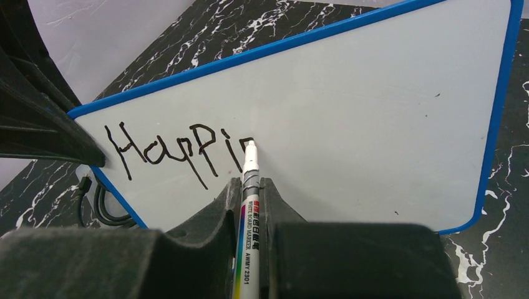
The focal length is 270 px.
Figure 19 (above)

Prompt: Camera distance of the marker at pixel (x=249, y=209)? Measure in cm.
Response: 11.6

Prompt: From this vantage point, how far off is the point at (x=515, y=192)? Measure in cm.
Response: 27.9

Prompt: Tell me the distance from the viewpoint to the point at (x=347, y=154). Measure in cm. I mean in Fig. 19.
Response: 19.4

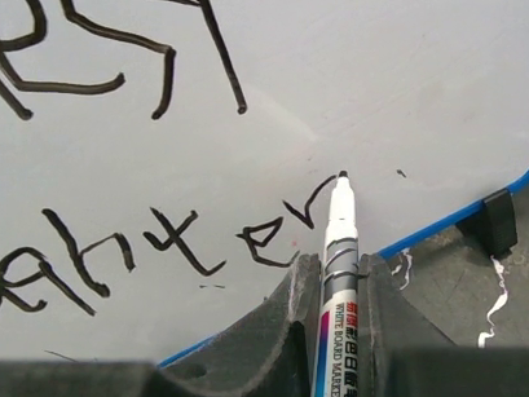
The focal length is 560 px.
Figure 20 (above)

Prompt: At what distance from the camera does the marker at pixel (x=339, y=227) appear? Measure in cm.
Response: 16.1

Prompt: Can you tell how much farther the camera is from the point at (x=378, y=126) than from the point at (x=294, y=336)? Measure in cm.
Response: 10.1

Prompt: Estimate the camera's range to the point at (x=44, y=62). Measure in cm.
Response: 15.0

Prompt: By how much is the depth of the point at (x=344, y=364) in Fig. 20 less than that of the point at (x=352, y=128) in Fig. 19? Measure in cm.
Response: 7.3

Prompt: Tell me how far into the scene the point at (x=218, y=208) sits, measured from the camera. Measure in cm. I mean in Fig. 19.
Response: 9.7

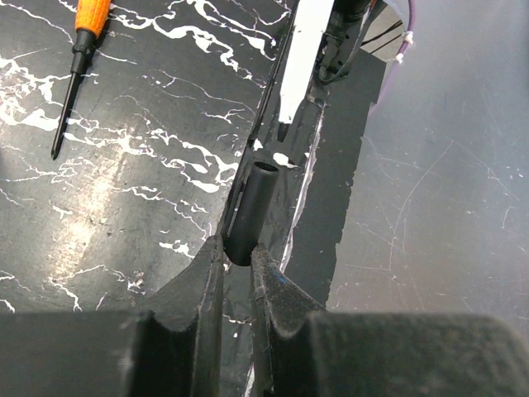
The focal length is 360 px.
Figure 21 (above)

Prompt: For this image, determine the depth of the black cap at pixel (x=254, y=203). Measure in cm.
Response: 13.1

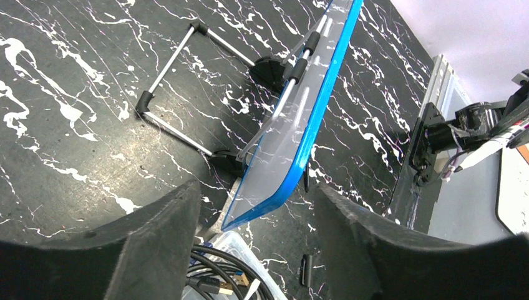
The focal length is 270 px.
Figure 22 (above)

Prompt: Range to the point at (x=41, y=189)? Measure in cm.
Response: 24.2

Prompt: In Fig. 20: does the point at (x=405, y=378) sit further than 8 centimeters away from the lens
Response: no

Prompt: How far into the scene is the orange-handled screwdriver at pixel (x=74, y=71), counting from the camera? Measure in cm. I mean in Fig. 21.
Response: 31.2

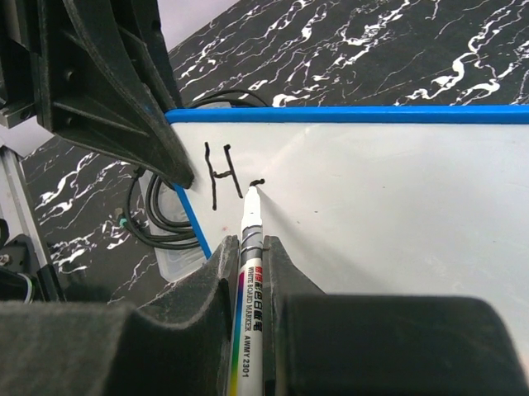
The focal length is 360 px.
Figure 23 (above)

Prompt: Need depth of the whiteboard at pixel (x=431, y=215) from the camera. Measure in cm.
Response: 16.4

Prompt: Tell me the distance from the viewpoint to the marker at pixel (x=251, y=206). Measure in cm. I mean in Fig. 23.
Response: 17.2

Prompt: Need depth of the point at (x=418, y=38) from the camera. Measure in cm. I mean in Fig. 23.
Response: 45.8

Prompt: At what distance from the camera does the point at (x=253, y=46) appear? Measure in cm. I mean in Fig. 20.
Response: 16.2

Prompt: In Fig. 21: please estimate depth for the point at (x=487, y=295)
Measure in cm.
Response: 42.8

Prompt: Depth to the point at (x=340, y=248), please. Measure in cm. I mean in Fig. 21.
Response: 37.3

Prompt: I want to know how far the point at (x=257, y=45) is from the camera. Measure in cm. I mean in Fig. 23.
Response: 54.8

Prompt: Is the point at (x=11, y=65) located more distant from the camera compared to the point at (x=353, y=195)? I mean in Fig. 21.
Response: no

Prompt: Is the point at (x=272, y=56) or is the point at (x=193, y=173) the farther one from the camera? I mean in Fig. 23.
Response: point at (x=272, y=56)

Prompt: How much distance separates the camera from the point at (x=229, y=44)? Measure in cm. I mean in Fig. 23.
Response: 57.4

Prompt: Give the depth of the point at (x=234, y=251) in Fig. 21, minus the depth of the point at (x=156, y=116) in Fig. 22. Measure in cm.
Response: -17.3

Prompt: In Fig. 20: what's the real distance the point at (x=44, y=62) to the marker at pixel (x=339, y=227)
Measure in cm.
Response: 8.7

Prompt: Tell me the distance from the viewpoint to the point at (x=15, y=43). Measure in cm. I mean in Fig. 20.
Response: 14.6

